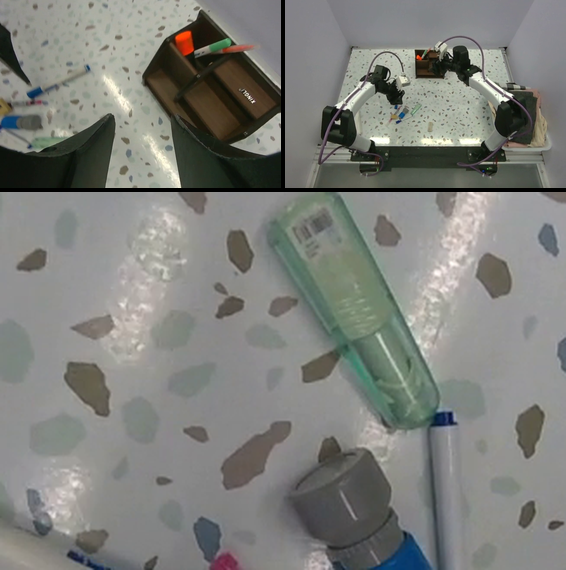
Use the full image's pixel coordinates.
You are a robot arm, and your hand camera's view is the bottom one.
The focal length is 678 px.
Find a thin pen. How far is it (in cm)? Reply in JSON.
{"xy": [445, 503], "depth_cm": 24.5}
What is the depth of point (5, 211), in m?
0.216
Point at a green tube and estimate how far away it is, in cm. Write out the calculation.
Pixel: (353, 307)
Edge pixels: (295, 201), (416, 428)
Apparent size = sqrt((416 - 295)**2 + (428 - 201)**2) = 257 px
Physical size ~ 8.4 cm
Depth = focal length * physical size / apparent size = 678 * 8.4 / 257 = 22.2 cm
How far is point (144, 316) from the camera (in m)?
0.226
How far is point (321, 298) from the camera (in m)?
0.222
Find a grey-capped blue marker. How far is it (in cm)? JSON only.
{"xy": [364, 518], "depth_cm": 21.7}
